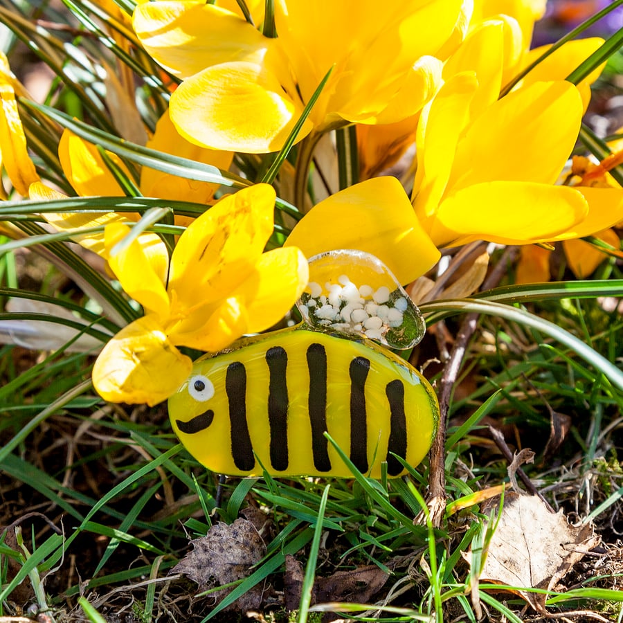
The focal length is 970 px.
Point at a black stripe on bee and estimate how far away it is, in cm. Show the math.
Location: (318, 405)
Edges: (316, 343), (320, 471)
Span in pixels = sqrt((320 - 316)**2 + (471 - 343)**2) = 128 px
Physical span ~ 3.4 cm
Distance = focal length * physical span / span in pixels = 970 * 3.4 / 128 = 25.8 cm
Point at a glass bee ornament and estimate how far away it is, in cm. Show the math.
Location: (305, 405)
Edges: (168, 405), (438, 407)
Span in pixels = sqrt((438 - 168)**2 + (407 - 405)**2) = 270 px
Physical span ~ 7.2 cm
Distance = focal length * physical span / span in pixels = 970 * 7.2 / 270 = 25.9 cm
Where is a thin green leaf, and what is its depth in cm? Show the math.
Location: (144, 153)
Edges: (25, 103), (246, 186)
Span in pixels = sqrt((246 - 25)**2 + (186 - 103)**2) = 236 px
Physical span ~ 5.7 cm
Distance = focal length * physical span / span in pixels = 970 * 5.7 / 236 = 23.4 cm
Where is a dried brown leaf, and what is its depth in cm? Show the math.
Location: (531, 545)
Edges: (480, 576), (588, 525)
Span in pixels = sqrt((588 - 480)**2 + (576 - 525)**2) = 119 px
Physical span ~ 3.3 cm
Distance = focal length * physical span / span in pixels = 970 * 3.3 / 119 = 26.9 cm
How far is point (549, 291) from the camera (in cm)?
25.8
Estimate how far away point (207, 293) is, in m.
0.24
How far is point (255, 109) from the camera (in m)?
0.24
